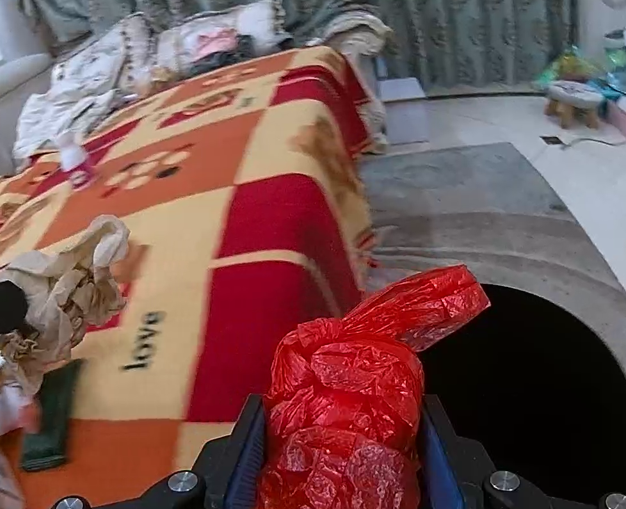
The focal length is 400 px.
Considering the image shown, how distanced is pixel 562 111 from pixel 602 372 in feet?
5.509

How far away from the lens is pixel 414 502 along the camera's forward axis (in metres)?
0.083

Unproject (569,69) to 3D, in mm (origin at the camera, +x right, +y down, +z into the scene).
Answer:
(1211, -954, 1474)

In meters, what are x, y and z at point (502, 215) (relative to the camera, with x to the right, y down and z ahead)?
(0.538, -0.124, 1.037)

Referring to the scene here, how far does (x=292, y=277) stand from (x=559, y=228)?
3.154ft

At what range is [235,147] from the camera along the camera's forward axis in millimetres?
508

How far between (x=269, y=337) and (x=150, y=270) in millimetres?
156

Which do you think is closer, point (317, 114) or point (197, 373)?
point (197, 373)

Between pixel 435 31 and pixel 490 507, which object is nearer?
pixel 490 507

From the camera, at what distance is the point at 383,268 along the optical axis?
3.206 ft

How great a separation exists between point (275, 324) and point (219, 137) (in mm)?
392

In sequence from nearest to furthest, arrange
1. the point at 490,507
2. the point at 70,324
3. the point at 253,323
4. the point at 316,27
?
the point at 490,507, the point at 70,324, the point at 253,323, the point at 316,27

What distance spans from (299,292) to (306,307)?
12mm

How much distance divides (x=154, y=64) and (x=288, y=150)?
1.527 metres

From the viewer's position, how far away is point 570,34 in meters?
1.643

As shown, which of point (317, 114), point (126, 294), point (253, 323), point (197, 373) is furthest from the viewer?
point (317, 114)

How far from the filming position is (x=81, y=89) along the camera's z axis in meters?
1.614

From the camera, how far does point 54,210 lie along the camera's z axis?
56.0cm

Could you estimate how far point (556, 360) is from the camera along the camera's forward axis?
22.0cm

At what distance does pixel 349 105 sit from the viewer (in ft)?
2.559

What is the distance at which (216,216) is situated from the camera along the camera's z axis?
37.7 cm

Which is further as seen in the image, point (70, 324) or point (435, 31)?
point (435, 31)

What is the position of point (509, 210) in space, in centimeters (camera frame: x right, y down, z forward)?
(56.8, -14.2, 104.9)
